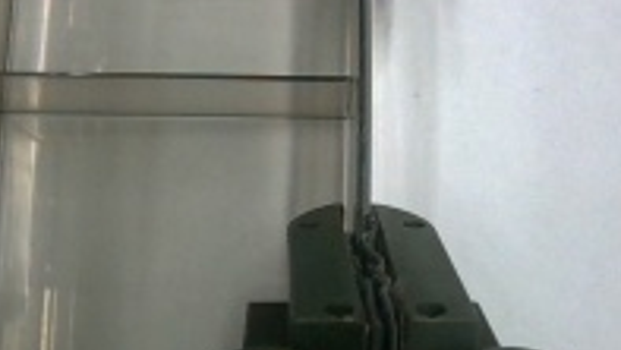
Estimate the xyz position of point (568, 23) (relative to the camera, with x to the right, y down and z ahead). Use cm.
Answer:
(4.7, -2.7, 12.9)

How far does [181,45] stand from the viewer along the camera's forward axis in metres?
0.13

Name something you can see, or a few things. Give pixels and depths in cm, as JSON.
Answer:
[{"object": "drawer", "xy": [143, 228], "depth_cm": 12.3}]

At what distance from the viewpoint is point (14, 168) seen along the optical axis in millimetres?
126

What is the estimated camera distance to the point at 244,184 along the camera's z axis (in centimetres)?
12.4

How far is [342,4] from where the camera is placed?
13.2 cm

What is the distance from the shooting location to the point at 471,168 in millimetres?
123

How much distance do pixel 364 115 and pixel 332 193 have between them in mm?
15

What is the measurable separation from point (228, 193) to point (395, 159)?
31 mm

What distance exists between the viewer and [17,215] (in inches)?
4.90

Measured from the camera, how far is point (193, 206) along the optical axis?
12.4cm

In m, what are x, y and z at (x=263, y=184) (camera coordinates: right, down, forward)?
(-0.009, 0.002, 0.124)

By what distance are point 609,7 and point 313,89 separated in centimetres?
5.6

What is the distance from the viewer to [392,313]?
0.08 metres

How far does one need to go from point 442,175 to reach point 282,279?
3.4cm
